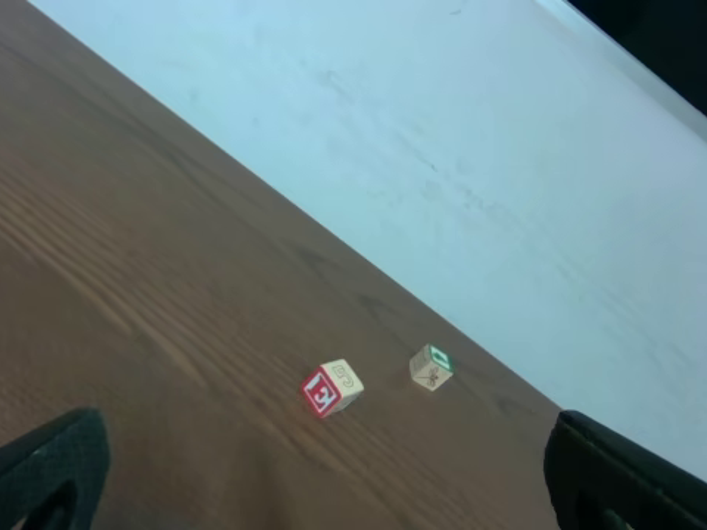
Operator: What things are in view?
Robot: Two small blocks, a wooden surface, a white surface and dark gripper fingers.
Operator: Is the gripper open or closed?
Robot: The gripper is open, with its fingers apart.
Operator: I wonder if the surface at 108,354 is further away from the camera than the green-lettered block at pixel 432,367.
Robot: No
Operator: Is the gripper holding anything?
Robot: No, there is nothing between its fingertips being held.
